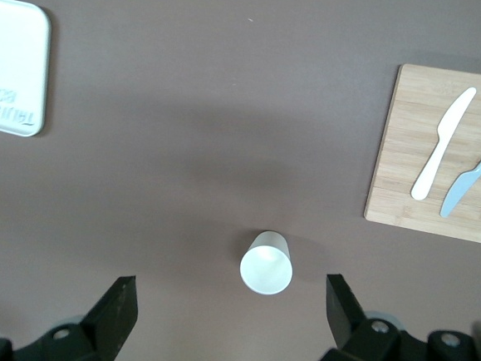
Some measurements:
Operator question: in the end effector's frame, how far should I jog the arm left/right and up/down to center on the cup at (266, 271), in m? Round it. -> right 0.03 m, down 0.13 m
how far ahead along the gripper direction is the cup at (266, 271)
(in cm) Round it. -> 29 cm
